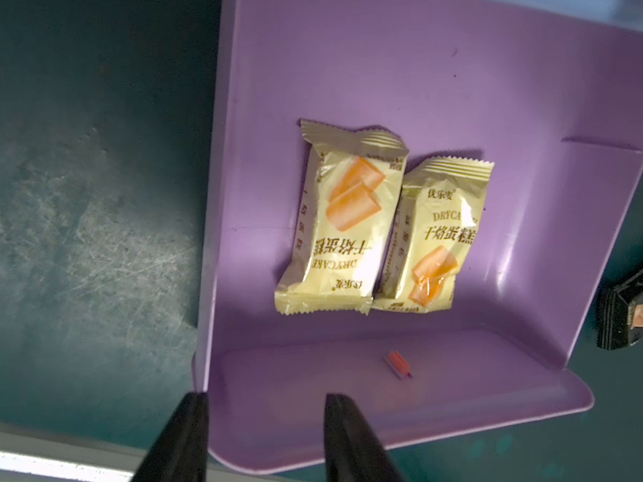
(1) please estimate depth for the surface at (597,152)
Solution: 0.209 meters.
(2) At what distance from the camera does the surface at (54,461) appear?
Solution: 0.164 meters.
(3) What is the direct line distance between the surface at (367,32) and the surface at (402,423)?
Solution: 0.161 meters.
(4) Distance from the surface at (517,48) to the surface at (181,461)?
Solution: 0.218 meters.
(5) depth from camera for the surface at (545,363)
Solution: 0.227 meters.
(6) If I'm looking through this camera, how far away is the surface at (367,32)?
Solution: 0.157 meters.
